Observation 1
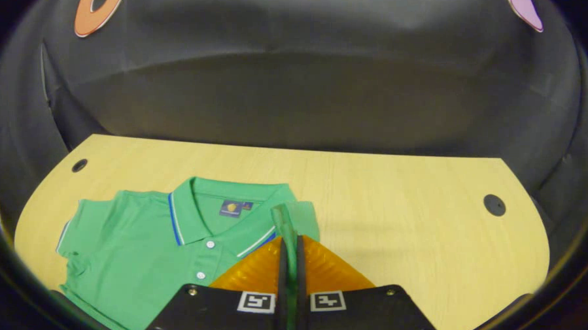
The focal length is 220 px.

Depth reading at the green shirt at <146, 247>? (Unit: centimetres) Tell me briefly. Looks like 19.9 cm.
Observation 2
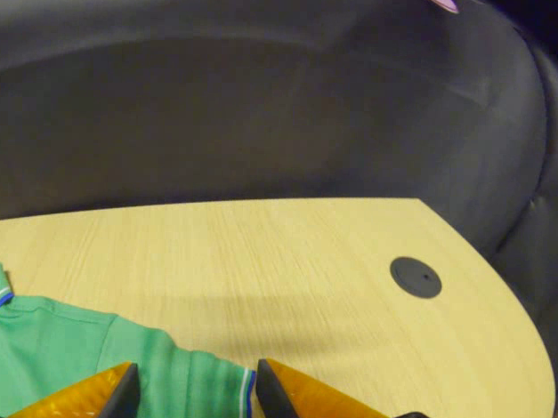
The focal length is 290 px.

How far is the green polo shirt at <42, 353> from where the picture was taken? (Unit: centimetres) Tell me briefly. Estimated at 10.6 cm.
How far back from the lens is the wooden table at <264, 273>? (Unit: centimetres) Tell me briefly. Estimated at 20.9 cm.
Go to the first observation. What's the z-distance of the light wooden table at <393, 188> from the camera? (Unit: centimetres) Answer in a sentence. That's 29.2 cm.
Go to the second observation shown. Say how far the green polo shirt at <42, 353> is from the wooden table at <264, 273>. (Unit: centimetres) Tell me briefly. Around 17.0 cm, point to point.
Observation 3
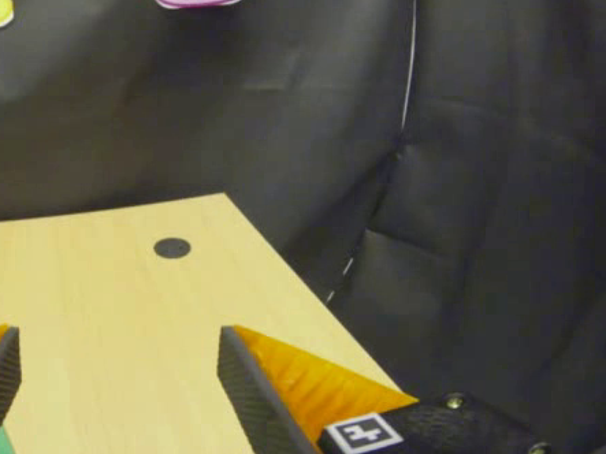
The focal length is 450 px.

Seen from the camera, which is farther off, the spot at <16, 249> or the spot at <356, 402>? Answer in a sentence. It's the spot at <16, 249>.
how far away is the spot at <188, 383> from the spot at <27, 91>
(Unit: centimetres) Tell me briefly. 52.3 cm
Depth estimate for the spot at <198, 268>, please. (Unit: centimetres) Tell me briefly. 61.8 cm.
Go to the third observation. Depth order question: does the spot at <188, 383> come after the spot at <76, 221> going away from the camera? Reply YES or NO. NO
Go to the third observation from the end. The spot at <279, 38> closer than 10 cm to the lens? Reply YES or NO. NO
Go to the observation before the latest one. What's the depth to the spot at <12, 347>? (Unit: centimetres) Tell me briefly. Estimated at 9.8 cm.
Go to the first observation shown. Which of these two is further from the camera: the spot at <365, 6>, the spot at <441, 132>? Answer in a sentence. I'd go with the spot at <441, 132>.
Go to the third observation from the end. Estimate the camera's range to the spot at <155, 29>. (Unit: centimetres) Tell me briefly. 22.8 cm from the camera.
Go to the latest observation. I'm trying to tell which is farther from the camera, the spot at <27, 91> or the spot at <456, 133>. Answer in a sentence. The spot at <456, 133> is more distant.
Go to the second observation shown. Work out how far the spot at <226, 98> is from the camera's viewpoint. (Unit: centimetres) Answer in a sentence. It's about 25.7 cm away.
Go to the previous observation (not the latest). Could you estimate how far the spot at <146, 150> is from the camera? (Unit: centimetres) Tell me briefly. Maybe 25.7 cm.
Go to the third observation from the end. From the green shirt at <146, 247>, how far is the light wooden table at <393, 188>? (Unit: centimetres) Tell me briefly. Estimated: 35.9 cm.
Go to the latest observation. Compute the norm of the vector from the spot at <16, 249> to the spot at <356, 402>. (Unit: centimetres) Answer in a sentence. The distance is about 63.5 cm.
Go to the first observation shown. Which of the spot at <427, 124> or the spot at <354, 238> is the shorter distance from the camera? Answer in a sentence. The spot at <354, 238> is the nearer one.
